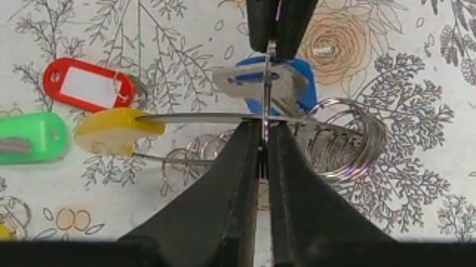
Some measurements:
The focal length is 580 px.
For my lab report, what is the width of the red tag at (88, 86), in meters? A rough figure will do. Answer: roughly 0.02 meters
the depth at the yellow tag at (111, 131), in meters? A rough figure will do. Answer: roughly 0.16 meters
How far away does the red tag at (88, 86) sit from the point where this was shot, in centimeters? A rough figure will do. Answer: roughly 28 centimeters
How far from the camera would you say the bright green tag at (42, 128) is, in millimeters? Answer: roughly 267 millimeters
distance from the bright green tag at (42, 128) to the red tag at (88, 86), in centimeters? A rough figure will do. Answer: roughly 3 centimeters
